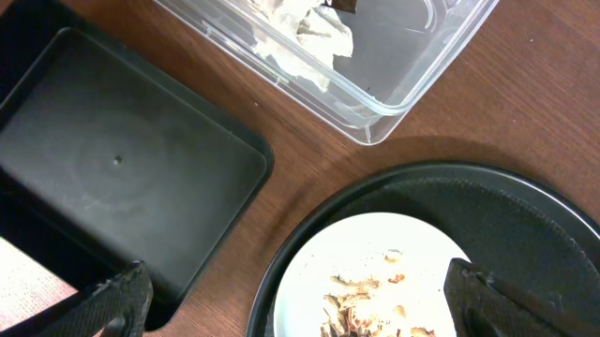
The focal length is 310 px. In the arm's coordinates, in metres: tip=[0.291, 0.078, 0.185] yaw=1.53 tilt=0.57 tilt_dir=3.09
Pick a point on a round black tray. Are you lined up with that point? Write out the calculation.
Round black tray: pixel (526, 235)
Spot straight below the gripper: (297, 229)
Offset right in the image ≈ 0.218 m
Offset up in the image ≈ -0.005 m
Image right, in the arm's axes = (cos(yaw), sin(yaw)) = (cos(1.53), sin(1.53)) = (0.041, 0.999)
Image up, in the arm's axes = (-sin(yaw), cos(yaw)) = (-0.999, 0.041)
Move = offset right × image right + offset up × image up = 0.218 × (0.041, 0.999) + (-0.005) × (-0.999, 0.041) = (0.014, 0.218) m
Target = tip + move = (0.291, 0.078) + (0.014, 0.218) = (0.305, 0.296) m
Distance to move = √(0.014² + 0.218²) = 0.218 m
Lined up (within 0.02 m)? 0.218 ≥ 0.02, so no
